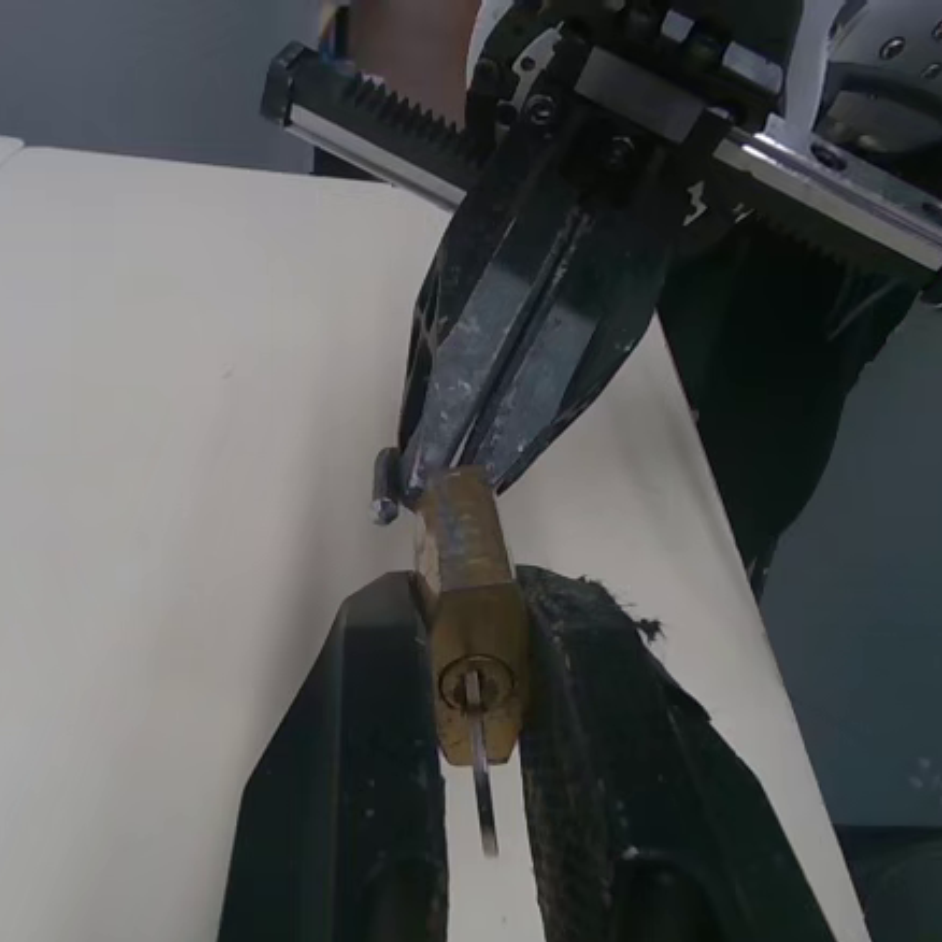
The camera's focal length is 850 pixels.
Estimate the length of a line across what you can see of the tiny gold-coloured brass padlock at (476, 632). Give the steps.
Physical size ≈ 3.4 cm
Edges: (454, 470), (494, 762)
Size in pixels = sqrt((494 - 454)^2 + (762 - 470)^2) = 295 px
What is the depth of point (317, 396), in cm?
33.7
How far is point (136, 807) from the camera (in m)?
0.20
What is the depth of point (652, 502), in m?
0.30
